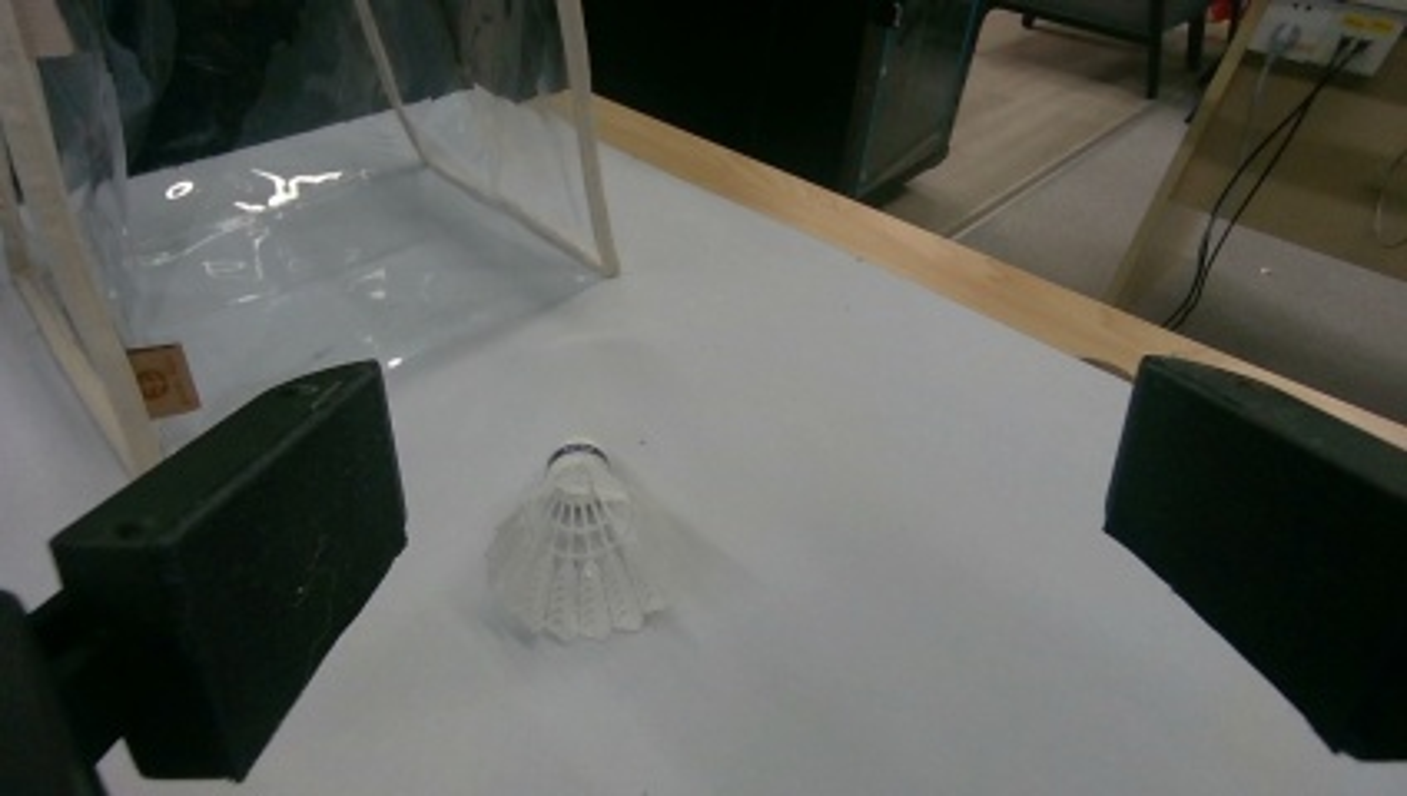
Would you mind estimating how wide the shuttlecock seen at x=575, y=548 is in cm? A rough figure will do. about 6 cm
